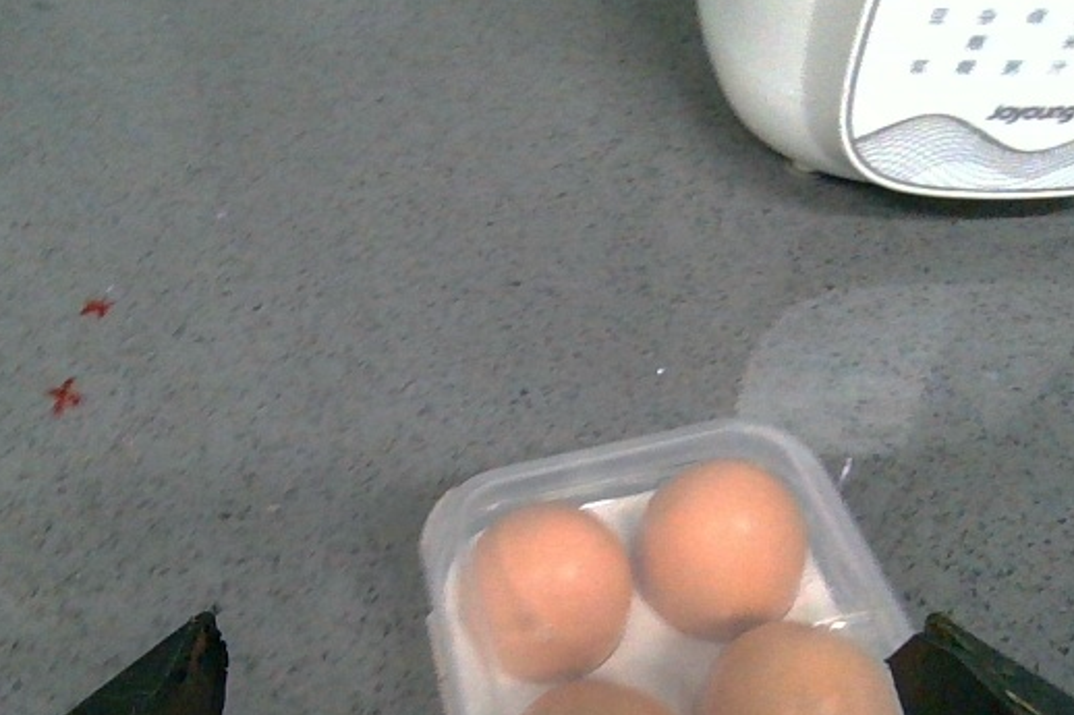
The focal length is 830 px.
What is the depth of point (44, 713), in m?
0.229
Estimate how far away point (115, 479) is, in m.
0.278
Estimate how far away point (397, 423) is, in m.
0.289
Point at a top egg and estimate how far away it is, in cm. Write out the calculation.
Location: (722, 546)
Opposite edges: (722, 461), (722, 639)
Apparent span = 639 − 461 = 178 px
Physical span ≈ 4.2 cm
Distance = focal length × physical span ÷ apparent span = 830 × 4.2 ÷ 178 = 19.6 cm
